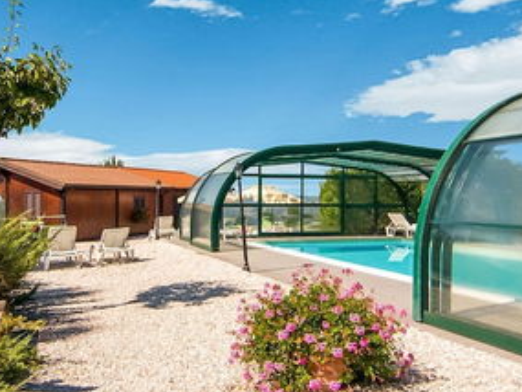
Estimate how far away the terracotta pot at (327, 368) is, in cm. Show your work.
Edge pixels: (312, 369), (347, 369)
Physical size ≈ 28.3 cm
Apparent size = 347 - 312 = 35 px
Focal length ≈ 520 px
Depth = focal length * physical size / apparent size = 520 * 28.3 / 35 = 420.5 cm
